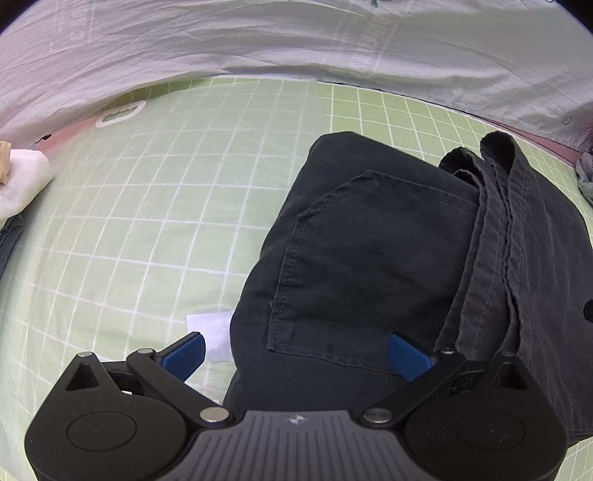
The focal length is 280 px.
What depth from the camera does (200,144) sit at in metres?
0.288

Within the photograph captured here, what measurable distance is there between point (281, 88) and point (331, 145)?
0.248 meters

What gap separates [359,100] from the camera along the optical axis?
1.099ft

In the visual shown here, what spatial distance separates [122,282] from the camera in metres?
0.217

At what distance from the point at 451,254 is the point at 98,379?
0.186 metres

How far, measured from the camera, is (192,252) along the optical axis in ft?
0.755

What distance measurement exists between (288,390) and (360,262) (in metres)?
0.086

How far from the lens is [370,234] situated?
6.29 inches

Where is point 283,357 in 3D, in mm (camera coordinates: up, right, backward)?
(-50, -8, -158)

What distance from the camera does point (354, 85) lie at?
13.97 inches

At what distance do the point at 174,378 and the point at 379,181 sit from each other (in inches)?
5.97

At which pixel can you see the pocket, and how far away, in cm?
[371, 266], 16.1 cm

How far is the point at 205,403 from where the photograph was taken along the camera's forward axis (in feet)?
0.216

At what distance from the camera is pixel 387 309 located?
0.165 metres

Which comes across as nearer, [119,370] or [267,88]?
[119,370]

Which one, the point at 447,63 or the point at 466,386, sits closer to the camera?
the point at 466,386

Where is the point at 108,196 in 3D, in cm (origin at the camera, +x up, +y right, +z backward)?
(8.8, -21.7, -25.7)

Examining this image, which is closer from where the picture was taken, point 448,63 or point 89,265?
point 89,265
